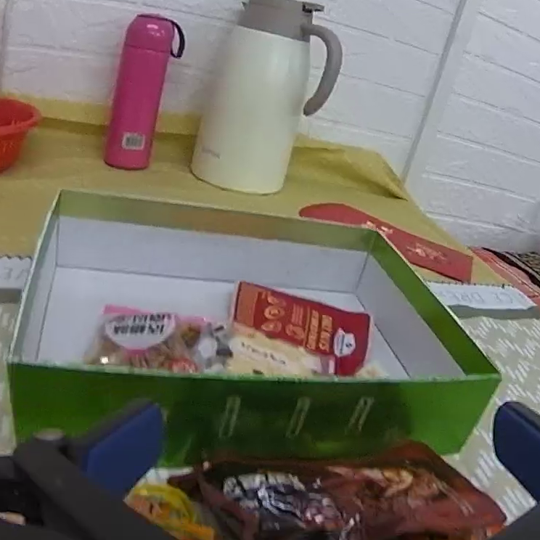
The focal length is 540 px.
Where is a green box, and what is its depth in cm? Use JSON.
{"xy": [104, 249], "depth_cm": 40.9}
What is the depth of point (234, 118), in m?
0.660
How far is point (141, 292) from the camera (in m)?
0.412
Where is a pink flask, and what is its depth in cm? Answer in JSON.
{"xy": [148, 39], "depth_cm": 59.2}
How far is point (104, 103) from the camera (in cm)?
67.4
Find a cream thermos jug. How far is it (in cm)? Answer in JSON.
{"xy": [249, 125], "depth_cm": 66.2}
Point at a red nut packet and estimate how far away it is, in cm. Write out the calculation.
Position in the image: (338, 334)
Endpoints: (233, 313), (367, 348)
Span in pixels = √((367 − 233)² + (348 − 313)²) = 138 px
Actual span ≈ 10.9 cm
Depth = focal length × actual span / span in pixels = 540 × 10.9 / 138 = 42.7 cm
